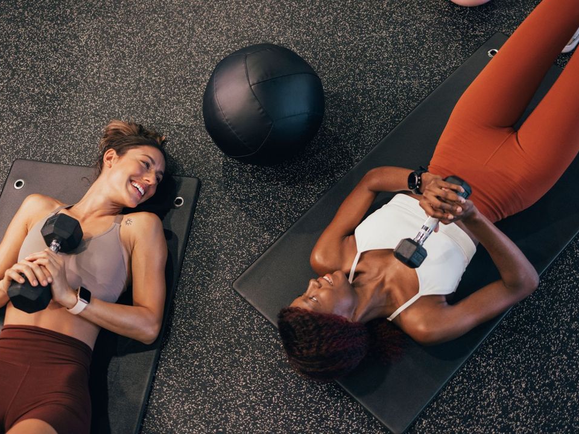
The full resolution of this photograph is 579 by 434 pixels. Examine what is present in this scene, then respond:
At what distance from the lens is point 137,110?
224 centimetres

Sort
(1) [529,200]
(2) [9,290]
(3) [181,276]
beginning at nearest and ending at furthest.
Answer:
(2) [9,290]
(1) [529,200]
(3) [181,276]

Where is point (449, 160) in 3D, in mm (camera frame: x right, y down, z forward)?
(524, -187, 1658)

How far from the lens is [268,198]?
2051mm

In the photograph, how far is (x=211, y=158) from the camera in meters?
2.13

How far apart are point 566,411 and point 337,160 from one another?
122cm

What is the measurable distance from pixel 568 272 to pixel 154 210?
1576 mm

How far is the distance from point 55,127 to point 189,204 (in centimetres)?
80

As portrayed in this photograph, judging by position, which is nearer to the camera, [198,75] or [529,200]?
[529,200]

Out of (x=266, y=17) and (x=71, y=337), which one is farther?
(x=266, y=17)

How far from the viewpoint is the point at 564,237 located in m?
1.80

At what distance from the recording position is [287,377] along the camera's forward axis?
179cm

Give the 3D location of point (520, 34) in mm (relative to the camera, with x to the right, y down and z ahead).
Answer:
(755, -599, 1663)

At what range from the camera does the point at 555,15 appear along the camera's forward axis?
1.64 metres

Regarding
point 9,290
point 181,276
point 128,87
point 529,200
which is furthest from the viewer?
point 128,87

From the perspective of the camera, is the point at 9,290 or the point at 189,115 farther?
the point at 189,115

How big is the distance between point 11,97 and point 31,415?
155 cm

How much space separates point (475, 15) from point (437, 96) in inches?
21.7

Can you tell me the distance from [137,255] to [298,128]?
0.71 metres

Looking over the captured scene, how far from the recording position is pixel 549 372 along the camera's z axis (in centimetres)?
177

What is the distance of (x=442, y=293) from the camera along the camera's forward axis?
4.99ft

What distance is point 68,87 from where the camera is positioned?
231 cm

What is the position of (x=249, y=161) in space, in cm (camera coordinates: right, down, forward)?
(-15, -21, 186)
